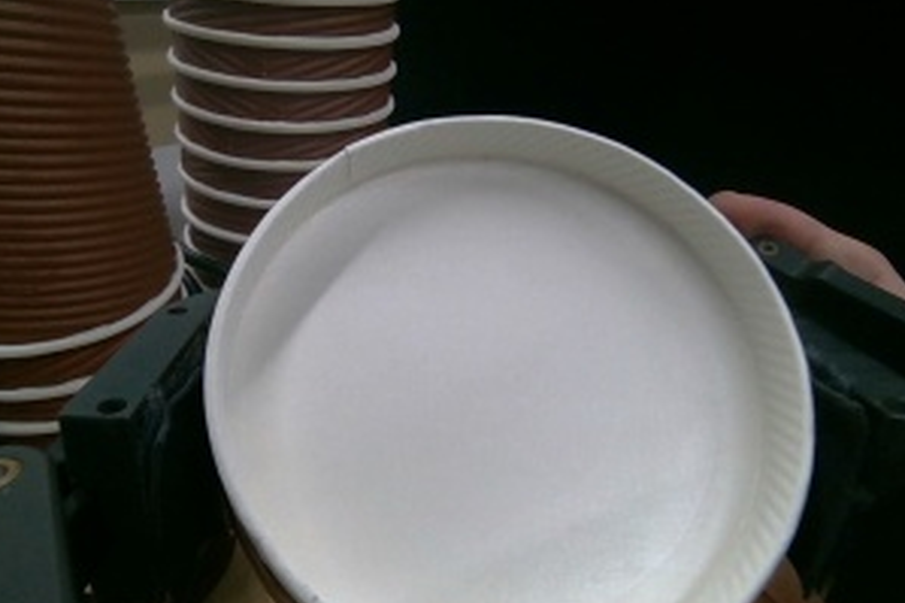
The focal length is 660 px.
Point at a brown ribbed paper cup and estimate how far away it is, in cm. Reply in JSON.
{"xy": [500, 413], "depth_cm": 9.2}
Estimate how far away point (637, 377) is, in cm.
9.4
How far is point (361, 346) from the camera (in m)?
0.10
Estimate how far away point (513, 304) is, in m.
0.10
